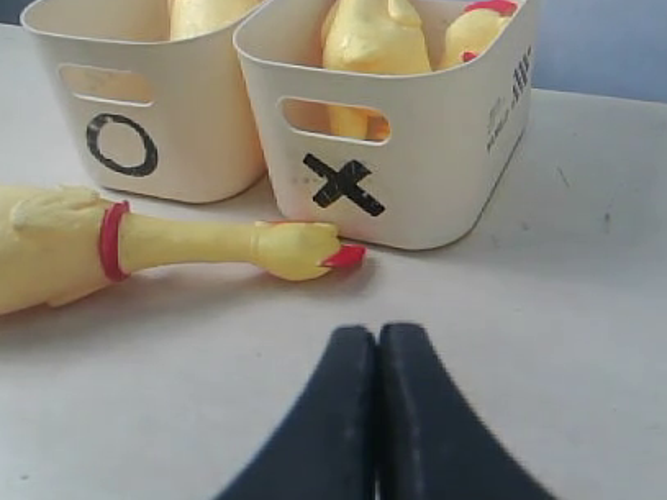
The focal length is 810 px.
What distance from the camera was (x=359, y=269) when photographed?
0.557 meters

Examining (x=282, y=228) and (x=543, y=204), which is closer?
(x=282, y=228)

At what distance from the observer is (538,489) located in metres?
0.075

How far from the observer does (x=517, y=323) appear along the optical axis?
50.1 centimetres

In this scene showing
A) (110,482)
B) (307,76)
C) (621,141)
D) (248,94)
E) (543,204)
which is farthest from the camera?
(621,141)

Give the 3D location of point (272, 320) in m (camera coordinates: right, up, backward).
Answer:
(-0.039, -0.045, -0.528)

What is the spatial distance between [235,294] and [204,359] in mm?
58

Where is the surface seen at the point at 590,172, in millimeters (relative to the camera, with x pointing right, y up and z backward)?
(200, 59, -616)

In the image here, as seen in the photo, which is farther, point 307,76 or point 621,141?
point 621,141

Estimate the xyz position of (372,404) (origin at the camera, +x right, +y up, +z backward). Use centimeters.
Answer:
(0.5, -1.8, -9.5)

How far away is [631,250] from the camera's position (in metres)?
0.542

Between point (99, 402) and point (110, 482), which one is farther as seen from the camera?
point (99, 402)

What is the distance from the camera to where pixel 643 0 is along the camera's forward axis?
0.751m

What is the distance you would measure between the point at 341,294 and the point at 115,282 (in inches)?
6.27

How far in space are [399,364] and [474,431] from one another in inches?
0.68

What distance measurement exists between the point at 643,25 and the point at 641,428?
481 millimetres

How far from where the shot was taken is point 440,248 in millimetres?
565

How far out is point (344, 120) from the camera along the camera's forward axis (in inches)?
21.49

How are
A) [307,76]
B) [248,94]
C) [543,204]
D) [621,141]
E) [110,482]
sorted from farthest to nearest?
[621,141]
[543,204]
[248,94]
[307,76]
[110,482]

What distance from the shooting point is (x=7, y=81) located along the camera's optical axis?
0.854m

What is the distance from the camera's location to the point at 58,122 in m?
0.771

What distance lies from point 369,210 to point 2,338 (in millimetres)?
250

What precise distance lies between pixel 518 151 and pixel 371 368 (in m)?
0.576
